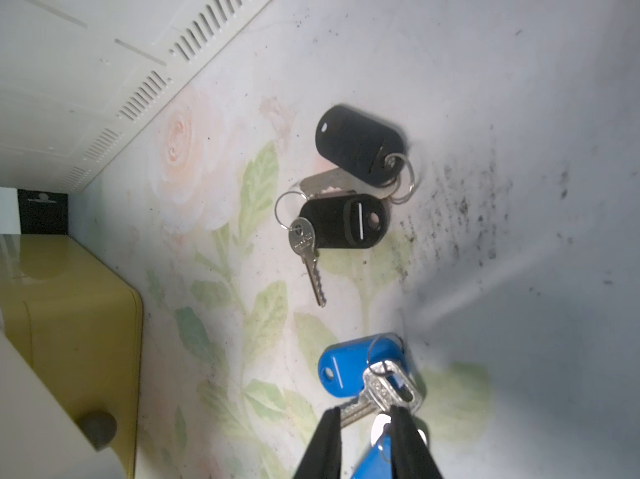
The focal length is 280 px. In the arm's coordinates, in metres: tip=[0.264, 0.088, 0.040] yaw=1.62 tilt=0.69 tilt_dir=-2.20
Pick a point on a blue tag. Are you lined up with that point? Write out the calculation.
Blue tag: pixel (342, 362)
Spot straight below the gripper: (392, 387)
Error right in the picture: about -0.027 m
Error up in the picture: about 0.003 m
Picture right, in the arm's axes = (cos(yaw), sin(yaw)) = (cos(1.62), sin(1.62)) = (-0.049, 0.999)
Picture up, in the arm's axes = (-sin(yaw), cos(yaw)) = (-0.999, -0.049)
Move = error right * picture right + error up * picture up = -0.027 * (-0.049, 0.999) + 0.003 * (-0.999, -0.049) = (-0.002, -0.027) m
Target = tip + move = (0.264, 0.088) + (-0.002, -0.027) = (0.262, 0.061) m
Length of the move = sqrt((-0.002)^2 + (-0.027)^2) = 0.027 m
Lined up (within 0.02 m)? 0.027 >= 0.02, so no
